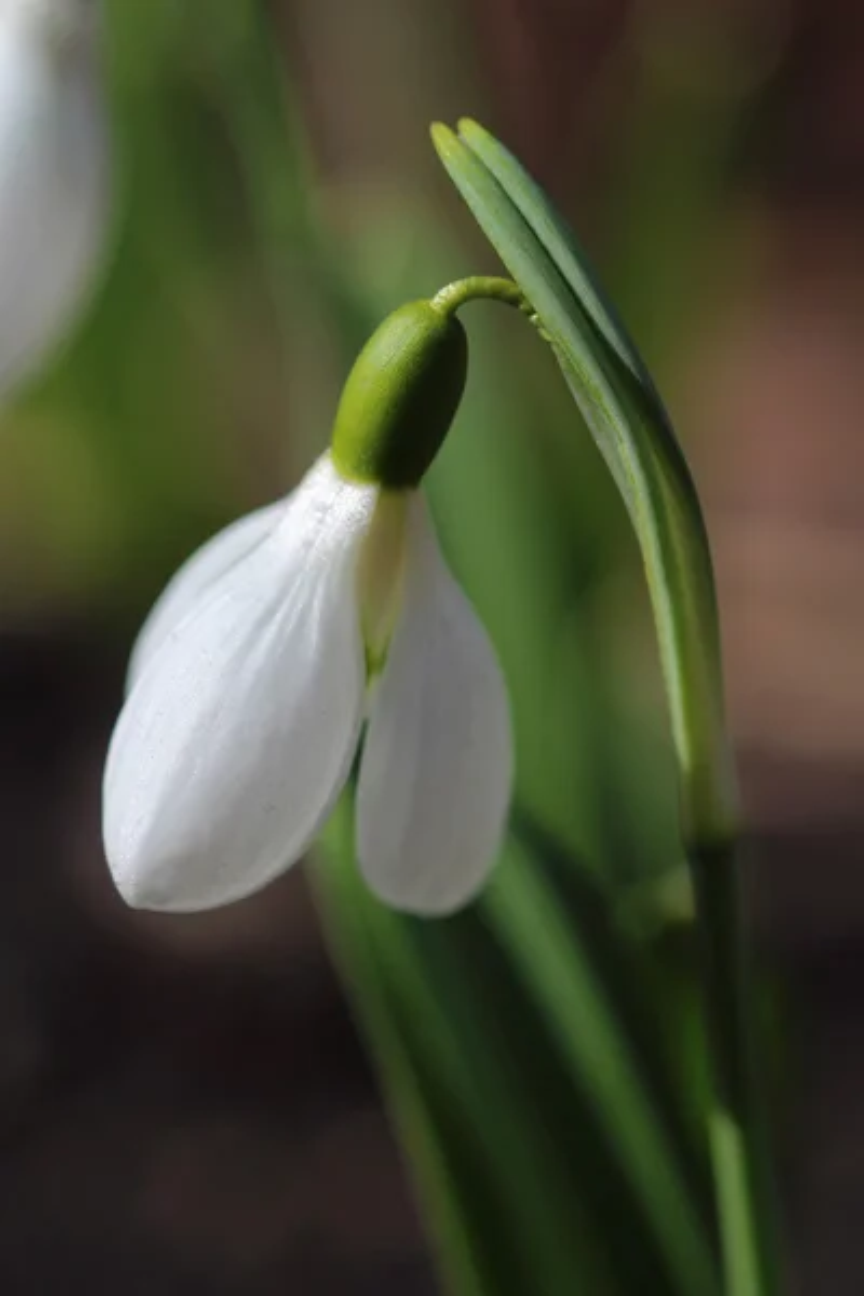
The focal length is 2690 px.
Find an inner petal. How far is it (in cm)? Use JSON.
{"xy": [383, 575], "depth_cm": 13.8}
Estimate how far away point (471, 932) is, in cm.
17.1
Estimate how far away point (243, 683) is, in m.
0.132
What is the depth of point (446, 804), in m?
0.137
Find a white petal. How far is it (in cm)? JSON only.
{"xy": [243, 716], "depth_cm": 13.2}
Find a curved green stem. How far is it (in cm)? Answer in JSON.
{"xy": [480, 292], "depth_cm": 13.1}
